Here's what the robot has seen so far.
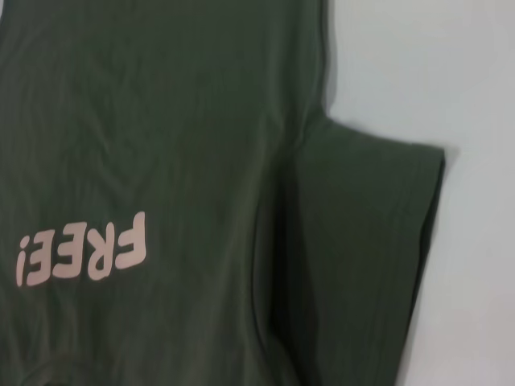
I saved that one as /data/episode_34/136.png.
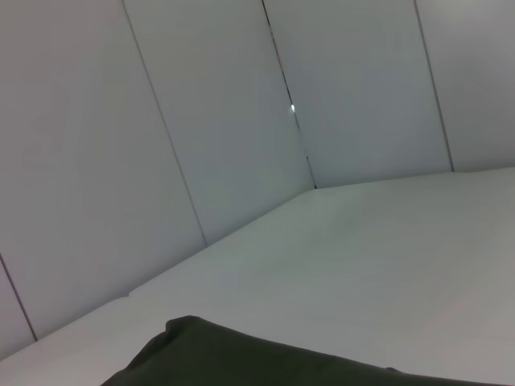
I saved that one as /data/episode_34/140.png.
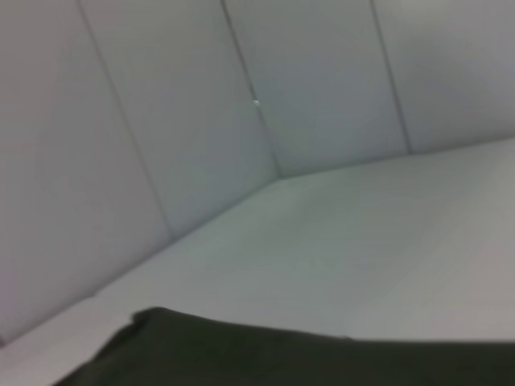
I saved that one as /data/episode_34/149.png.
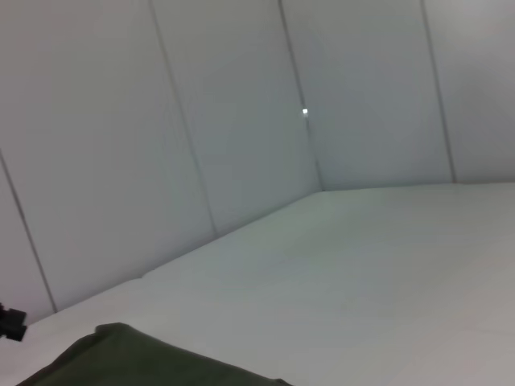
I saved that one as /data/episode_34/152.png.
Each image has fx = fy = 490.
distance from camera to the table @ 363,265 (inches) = 28.9
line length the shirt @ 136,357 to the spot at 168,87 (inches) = 24.8
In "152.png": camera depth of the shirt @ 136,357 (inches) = 23.6
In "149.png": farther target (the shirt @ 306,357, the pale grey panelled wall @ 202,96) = pale grey panelled wall
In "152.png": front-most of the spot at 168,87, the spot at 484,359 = spot at 484,359
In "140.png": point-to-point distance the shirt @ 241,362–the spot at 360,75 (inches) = 29.8
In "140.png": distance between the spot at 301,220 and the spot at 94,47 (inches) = 20.9
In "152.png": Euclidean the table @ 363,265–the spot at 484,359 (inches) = 11.9
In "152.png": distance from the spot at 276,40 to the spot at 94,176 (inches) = 24.0
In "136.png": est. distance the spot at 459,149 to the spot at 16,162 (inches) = 19.3
